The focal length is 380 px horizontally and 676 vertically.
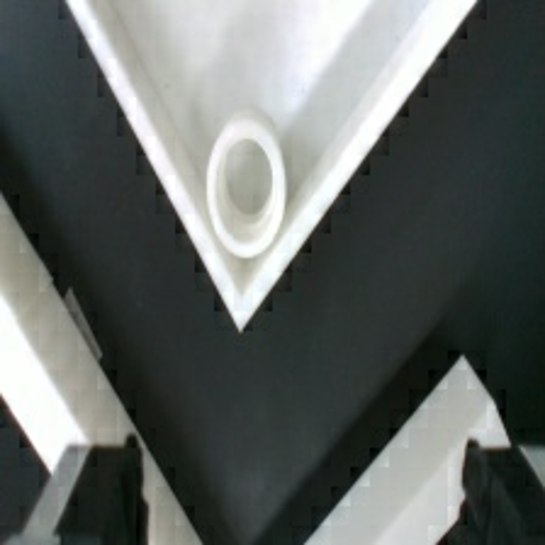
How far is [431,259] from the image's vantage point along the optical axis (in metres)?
0.191

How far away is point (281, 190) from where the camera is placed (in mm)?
158

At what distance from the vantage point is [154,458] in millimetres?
204

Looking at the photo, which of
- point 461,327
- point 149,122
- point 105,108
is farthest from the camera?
point 461,327

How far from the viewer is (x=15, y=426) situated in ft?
0.663

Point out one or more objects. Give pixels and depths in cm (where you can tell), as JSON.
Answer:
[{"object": "round ring-shaped socket", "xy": [246, 188]}, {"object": "tray", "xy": [329, 74], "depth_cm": 17.6}]

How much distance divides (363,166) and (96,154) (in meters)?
0.124

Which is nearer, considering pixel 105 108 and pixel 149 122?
pixel 149 122

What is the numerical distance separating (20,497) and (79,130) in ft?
0.401

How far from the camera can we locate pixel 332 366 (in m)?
0.199

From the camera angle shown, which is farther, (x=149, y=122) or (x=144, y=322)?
(x=144, y=322)

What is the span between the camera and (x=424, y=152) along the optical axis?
18.2 centimetres

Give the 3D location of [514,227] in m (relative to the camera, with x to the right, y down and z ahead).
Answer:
(0.118, -0.011, 0.192)

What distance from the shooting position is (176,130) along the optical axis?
175 millimetres

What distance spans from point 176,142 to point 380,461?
13.6cm

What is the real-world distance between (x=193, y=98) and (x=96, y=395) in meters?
0.089

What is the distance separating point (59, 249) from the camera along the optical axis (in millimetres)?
183

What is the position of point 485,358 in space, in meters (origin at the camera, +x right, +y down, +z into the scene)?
(0.109, 0.027, 0.201)
